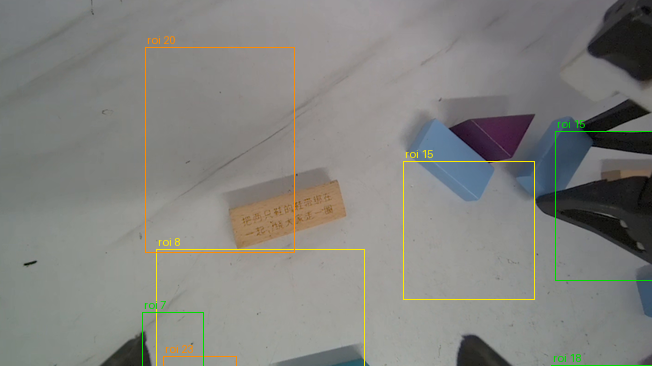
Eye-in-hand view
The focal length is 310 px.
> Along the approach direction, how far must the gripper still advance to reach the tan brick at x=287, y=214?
Approximately 4.1 in.
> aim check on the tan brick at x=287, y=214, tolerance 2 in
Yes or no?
yes
